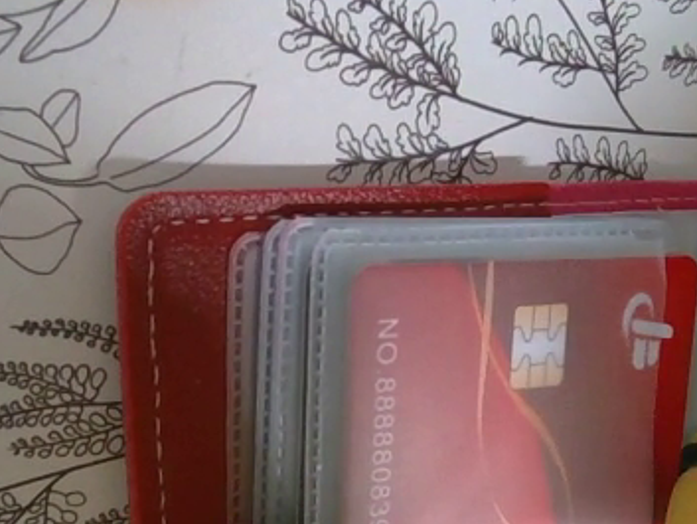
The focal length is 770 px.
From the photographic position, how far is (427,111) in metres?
0.101

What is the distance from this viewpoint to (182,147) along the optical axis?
8.7 cm

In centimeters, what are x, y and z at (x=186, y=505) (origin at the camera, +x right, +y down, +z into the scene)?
(-1.9, 2.8, 8.6)

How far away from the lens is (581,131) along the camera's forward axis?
0.114 meters

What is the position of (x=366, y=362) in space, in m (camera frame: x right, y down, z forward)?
(0.002, 0.012, 0.089)

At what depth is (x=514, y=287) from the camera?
0.097 meters

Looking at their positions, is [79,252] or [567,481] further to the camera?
[567,481]

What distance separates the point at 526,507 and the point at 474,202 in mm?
41

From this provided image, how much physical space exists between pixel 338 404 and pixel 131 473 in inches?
0.99

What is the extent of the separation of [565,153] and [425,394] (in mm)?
43

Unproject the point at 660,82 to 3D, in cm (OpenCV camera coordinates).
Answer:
(4.6, -2.7, 11.9)

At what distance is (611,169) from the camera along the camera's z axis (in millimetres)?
117

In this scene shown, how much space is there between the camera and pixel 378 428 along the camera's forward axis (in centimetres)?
9.1

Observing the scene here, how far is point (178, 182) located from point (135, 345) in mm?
19

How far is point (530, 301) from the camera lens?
0.099 metres

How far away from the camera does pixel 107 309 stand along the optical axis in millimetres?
86

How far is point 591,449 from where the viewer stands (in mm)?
108

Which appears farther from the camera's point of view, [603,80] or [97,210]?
[603,80]

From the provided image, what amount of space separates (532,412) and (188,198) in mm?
52
